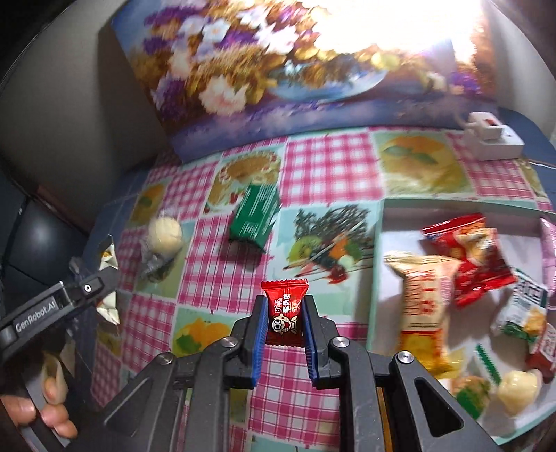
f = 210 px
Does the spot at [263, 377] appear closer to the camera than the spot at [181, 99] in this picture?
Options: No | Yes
Yes
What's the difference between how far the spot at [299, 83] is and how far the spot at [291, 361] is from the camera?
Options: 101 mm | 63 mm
63 mm
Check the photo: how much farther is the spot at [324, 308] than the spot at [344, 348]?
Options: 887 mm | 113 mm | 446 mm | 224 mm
113 mm
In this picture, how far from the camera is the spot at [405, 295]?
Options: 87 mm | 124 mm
124 mm
